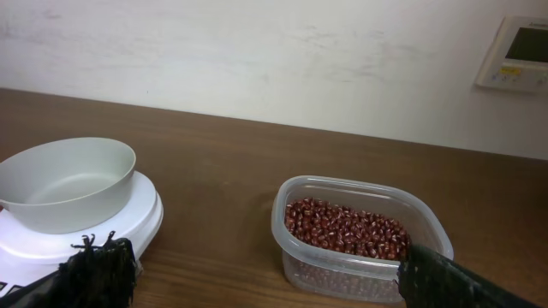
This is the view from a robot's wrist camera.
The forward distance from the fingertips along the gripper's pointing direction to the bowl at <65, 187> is 0.190 m.
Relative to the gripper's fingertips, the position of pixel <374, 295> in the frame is lower.
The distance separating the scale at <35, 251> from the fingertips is 0.259 m.
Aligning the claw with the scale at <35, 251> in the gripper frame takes 0.208 m to the left and 0.107 m down.
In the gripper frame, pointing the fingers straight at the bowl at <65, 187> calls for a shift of 0.232 m to the left and 0.091 m down.
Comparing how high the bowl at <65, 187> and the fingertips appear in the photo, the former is higher.
